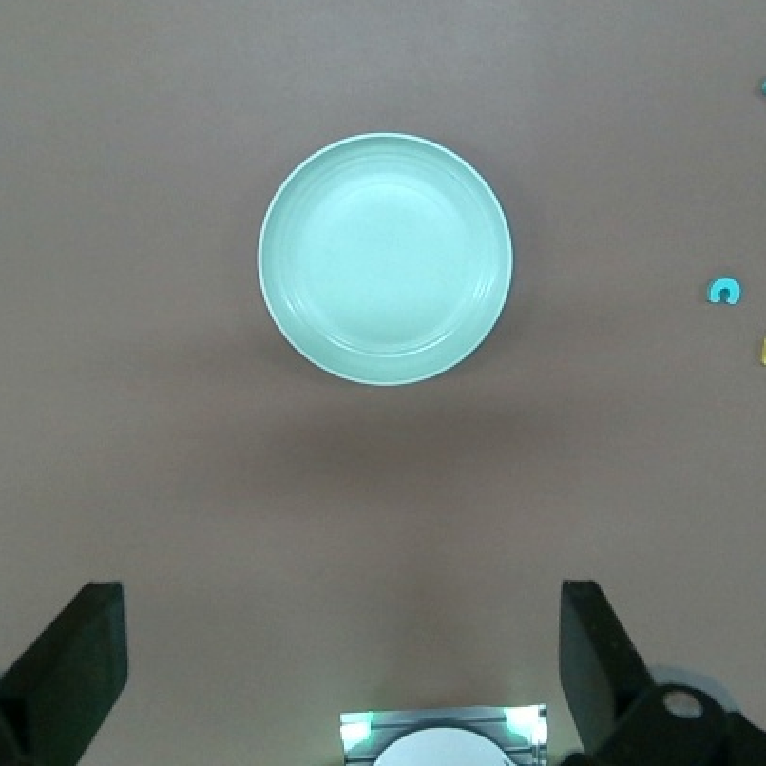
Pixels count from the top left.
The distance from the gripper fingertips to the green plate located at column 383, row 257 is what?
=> 436 mm from the fingertips.
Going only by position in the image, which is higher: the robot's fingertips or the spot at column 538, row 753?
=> The robot's fingertips are higher in the image.
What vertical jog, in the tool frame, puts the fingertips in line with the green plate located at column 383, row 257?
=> You'd move 73 mm up.
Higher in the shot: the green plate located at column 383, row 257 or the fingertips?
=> In the shot, the green plate located at column 383, row 257 appears higher than the fingertips.
